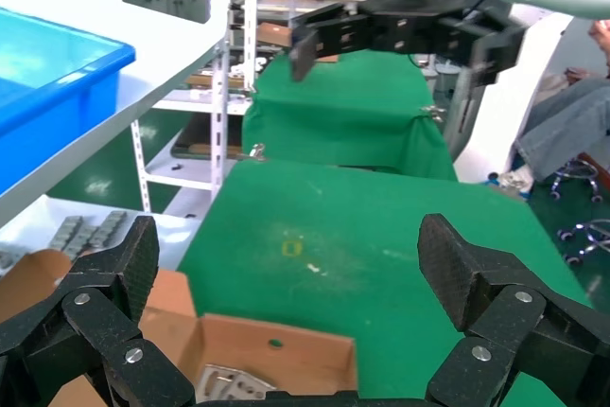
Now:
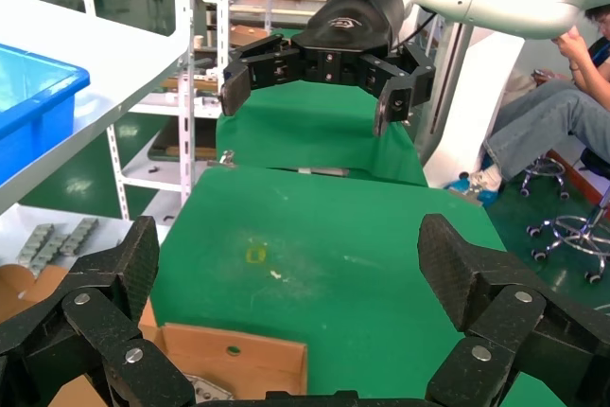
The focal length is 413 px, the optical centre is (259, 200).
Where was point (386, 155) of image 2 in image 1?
[416, 153]
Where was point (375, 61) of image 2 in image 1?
[456, 23]
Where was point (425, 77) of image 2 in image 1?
[519, 36]
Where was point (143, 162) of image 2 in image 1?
[166, 159]
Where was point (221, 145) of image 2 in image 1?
[248, 141]
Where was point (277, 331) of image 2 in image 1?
[318, 326]
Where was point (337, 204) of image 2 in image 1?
[373, 198]
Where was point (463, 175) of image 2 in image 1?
[493, 176]
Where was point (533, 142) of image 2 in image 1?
[568, 142]
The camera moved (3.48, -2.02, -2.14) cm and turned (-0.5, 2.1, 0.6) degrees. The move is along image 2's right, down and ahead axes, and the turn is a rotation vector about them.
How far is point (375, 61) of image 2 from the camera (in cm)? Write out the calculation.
In image 1: (456, 23)
Lens distortion: small
With the camera's turn undone = (456, 23) rotated by (0.5, -2.1, -0.6) degrees = (437, 20)
Parallax in x = 437 − 375 = 62 px
Pixels from centre = 437 − 259 = 178 px
Depth = (focal length × move right − pixels from centre × move ahead) / parallax = (413 × 3.48 − 178 × (-2.14)) / 62 = (1437.24 − (-380.92)) / 62 = 1818.16 / 62 = 29.3 cm
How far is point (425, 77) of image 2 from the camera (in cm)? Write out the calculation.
In image 1: (519, 36)
Lens distortion: small
With the camera's turn undone = (519, 36) rotated by (0.5, -2.1, -0.6) degrees = (497, 33)
Parallax in x = 497 − 425 = 72 px
Pixels from centre = 497 − 259 = 238 px
Depth = (focal length × move right − pixels from centre × move ahead) / parallax = (413 × 3.48 − 238 × (-2.14)) / 72 = (1437.24 − (-509.32)) / 72 = 1946.56 / 72 = 27.0 cm
